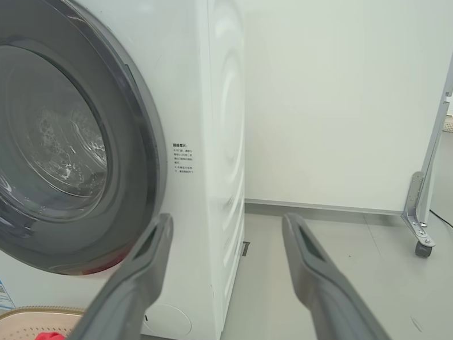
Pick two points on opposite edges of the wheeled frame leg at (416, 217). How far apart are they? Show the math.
True span ≈ 25.8 cm
Opposite edges: (411, 182), (422, 257)
Apparent span = √((422 - 411)² + (257 - 182)²) = 76 px
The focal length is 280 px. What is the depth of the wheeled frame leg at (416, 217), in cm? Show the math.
Distance from the camera = focal length × true span / apparent span = 280 × 25.8 / 76 = 95.1 cm
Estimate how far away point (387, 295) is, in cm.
73.9
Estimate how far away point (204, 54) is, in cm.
35.8
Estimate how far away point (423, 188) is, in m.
0.96
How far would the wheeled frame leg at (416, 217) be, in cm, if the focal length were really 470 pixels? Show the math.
Distance from the camera = focal length × true span / apparent span = 470 × 25.8 / 76 = 159.6 cm
